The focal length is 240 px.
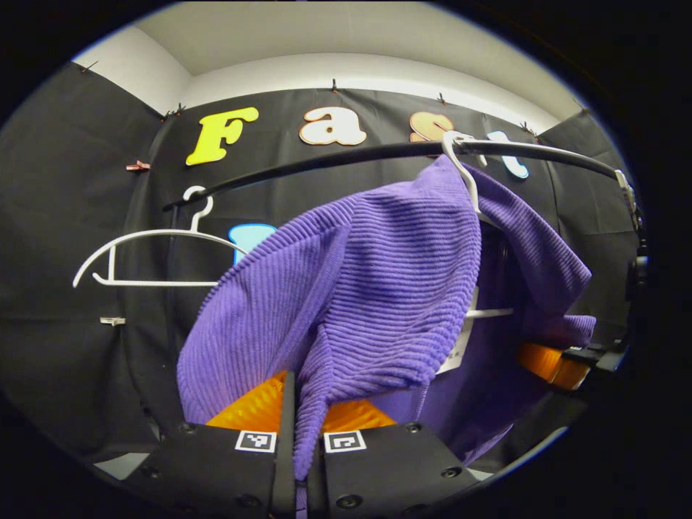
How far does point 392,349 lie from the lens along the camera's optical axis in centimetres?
9.4

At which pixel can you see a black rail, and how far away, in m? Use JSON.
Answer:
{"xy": [344, 155], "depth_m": 0.220}

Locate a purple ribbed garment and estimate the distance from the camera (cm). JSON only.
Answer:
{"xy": [373, 288], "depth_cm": 11.5}

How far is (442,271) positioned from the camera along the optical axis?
0.111 meters

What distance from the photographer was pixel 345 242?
0.123 meters

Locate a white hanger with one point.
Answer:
[463, 165]

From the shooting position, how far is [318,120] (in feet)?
2.415

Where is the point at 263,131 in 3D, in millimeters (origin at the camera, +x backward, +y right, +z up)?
(-720, -288, 566)

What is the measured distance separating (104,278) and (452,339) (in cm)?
100.8

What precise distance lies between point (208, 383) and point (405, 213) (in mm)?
159

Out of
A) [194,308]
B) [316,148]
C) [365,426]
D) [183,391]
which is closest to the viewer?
[365,426]

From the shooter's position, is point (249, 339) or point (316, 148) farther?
point (316, 148)

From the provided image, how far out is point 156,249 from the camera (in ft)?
2.095

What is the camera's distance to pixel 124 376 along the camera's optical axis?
473 millimetres

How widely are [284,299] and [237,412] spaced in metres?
0.074

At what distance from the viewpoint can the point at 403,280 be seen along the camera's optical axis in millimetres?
114

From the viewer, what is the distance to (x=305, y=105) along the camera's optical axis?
2.463ft

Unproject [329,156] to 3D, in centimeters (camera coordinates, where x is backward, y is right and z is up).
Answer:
(-22.8, -1.4, 12.8)

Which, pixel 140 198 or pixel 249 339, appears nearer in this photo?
pixel 249 339

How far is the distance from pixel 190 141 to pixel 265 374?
3.558 feet
